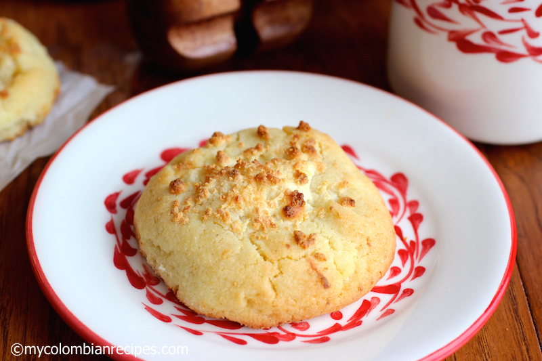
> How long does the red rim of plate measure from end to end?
18.0 cm.
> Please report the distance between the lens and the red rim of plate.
26.0 cm.
